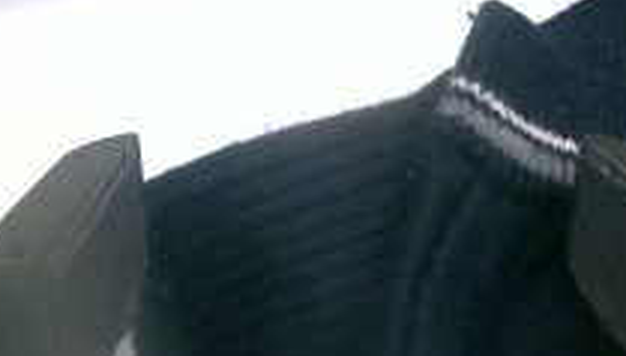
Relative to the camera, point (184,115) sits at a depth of 14.3cm.
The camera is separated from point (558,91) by 11.5cm.
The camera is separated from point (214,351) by 10.2cm.
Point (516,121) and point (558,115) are 1.1cm apart.
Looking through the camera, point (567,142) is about 10.4cm away.
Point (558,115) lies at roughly 11.1cm from the camera.
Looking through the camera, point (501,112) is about 10.4cm away.
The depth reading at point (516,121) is 10.4cm.
